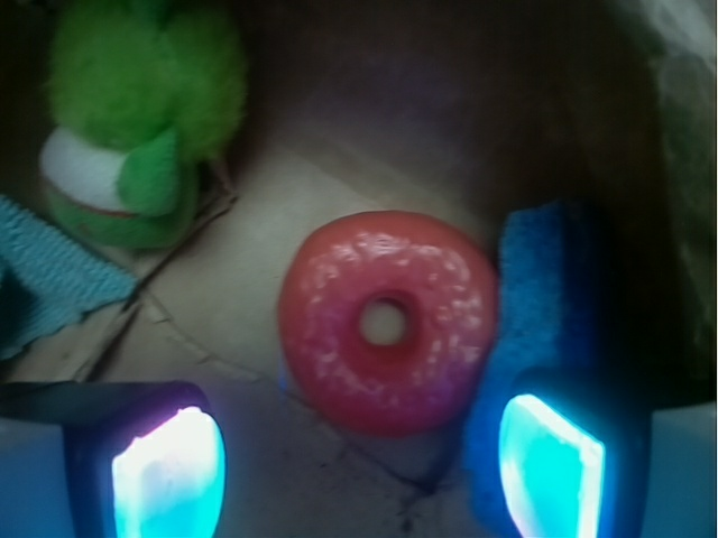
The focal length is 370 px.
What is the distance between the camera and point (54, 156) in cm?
6.4

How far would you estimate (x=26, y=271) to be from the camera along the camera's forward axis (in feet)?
0.264

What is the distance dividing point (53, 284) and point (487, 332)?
4.03 inches

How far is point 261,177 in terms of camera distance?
0.099m

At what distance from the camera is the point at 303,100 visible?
9.2cm

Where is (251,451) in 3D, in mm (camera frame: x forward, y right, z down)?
(96, -23, 47)

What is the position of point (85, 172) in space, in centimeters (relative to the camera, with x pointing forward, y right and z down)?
(6.3, -4.5, -1.8)

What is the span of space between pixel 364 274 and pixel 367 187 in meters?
0.027

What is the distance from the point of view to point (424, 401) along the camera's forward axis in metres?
0.084

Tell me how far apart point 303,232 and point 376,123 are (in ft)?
0.110

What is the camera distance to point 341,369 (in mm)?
85

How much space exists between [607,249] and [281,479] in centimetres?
9.8

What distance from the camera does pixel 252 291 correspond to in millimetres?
99

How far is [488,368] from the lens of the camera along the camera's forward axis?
83 millimetres

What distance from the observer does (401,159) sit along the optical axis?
0.310ft

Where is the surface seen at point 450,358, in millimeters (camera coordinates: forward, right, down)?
(83, 25, 19)

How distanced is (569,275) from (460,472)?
0.061 metres
